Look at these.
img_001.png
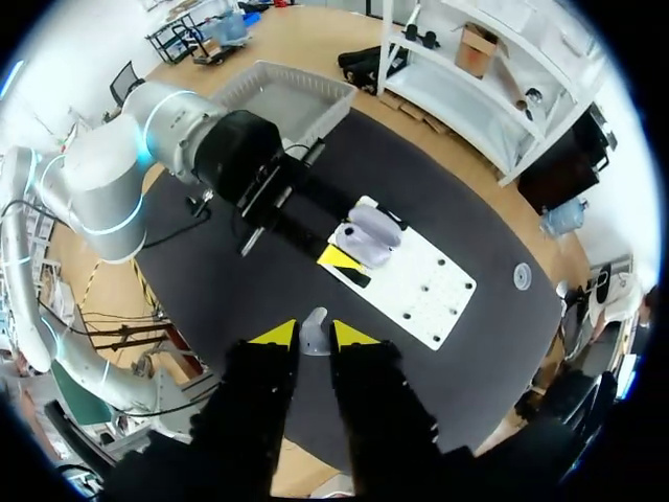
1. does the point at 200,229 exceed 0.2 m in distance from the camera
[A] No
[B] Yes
[B]
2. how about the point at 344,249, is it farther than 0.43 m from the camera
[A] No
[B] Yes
[A]
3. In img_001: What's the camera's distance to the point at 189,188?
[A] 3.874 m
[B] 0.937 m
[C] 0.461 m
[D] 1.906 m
[C]
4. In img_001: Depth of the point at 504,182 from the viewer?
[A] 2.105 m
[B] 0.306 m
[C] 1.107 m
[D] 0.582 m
[C]
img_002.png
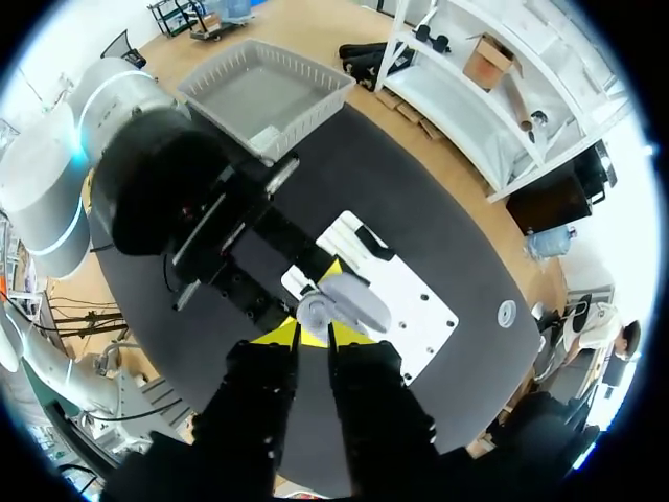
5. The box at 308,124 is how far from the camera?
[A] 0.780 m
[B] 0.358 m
[B]
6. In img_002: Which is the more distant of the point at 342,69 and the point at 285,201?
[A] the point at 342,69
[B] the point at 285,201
[A]
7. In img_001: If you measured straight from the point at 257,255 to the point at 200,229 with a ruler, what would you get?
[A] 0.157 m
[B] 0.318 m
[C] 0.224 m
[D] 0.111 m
[A]
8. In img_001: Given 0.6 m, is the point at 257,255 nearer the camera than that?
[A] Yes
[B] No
[A]
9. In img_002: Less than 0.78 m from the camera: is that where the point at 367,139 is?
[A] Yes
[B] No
[A]
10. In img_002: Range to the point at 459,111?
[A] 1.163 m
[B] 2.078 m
[A]
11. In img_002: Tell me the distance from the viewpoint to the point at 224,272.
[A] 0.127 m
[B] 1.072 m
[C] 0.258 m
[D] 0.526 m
[A]
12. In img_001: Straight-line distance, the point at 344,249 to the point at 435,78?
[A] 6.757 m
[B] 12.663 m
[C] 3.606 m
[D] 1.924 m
[D]
